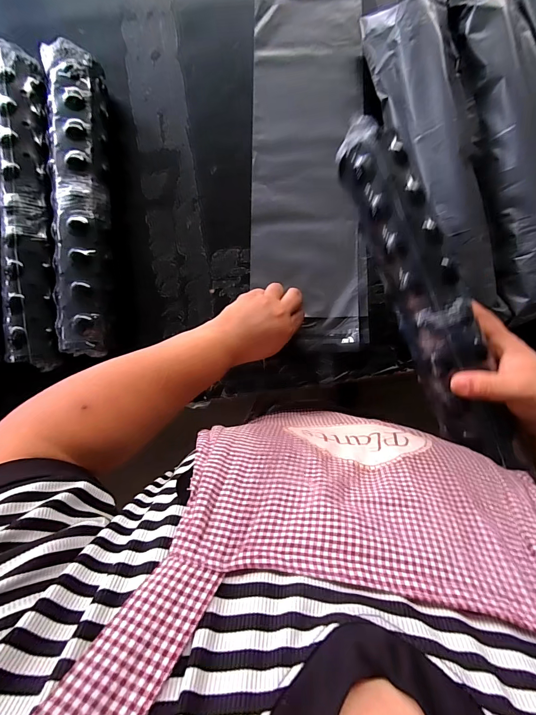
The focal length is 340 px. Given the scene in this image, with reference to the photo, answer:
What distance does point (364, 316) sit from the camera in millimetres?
474

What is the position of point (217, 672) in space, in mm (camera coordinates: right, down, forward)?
(-22, 138, 147)

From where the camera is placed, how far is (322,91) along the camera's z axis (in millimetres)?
486

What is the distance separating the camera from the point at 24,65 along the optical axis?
443mm

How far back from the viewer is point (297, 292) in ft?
1.407

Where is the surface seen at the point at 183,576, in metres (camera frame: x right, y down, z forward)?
(-0.044, 0.115, 0.176)

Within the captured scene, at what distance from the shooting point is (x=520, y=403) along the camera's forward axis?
0.317m

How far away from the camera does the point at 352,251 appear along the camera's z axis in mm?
475

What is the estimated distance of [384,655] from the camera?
0.502 ft

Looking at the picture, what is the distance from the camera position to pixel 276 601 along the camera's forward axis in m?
0.173

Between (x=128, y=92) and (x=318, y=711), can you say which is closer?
(x=318, y=711)

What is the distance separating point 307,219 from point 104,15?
44.3 cm

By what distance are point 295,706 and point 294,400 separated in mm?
937

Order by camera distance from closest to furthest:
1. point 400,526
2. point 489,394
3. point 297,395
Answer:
point 400,526 < point 489,394 < point 297,395

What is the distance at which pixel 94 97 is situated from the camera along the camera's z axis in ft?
1.494

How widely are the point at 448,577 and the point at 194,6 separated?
2.456 ft

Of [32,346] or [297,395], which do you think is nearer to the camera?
[32,346]

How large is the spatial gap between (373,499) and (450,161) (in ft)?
1.350

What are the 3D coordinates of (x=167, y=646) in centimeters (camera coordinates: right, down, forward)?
(-4.6, 13.1, 15.2)

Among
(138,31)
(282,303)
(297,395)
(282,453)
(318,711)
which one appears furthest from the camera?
(297,395)

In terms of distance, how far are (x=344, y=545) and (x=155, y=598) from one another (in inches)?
4.16

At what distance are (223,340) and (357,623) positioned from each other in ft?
0.907

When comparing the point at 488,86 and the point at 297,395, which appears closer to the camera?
the point at 488,86
